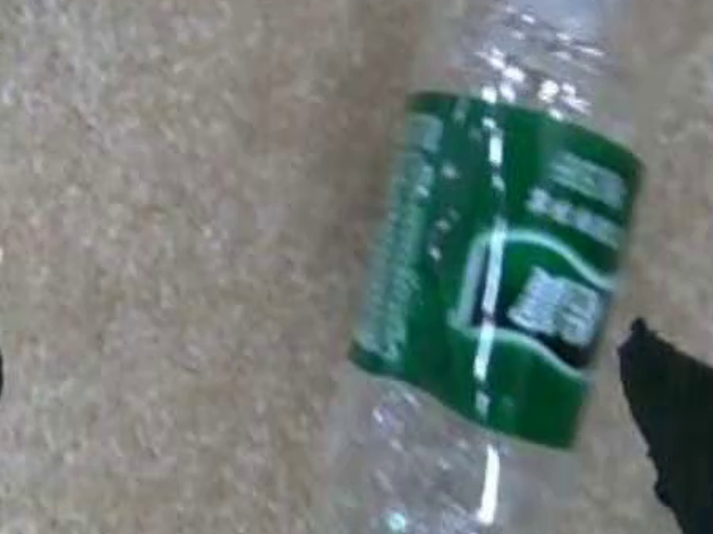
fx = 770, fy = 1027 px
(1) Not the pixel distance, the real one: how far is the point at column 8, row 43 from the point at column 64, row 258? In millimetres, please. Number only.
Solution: 51
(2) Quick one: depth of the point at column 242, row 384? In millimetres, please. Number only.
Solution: 237
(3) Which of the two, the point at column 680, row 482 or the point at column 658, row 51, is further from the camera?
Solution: point at column 658, row 51
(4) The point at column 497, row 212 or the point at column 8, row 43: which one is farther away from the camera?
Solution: point at column 8, row 43
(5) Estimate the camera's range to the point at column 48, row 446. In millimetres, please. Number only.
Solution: 228
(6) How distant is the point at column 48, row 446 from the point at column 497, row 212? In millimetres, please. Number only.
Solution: 143
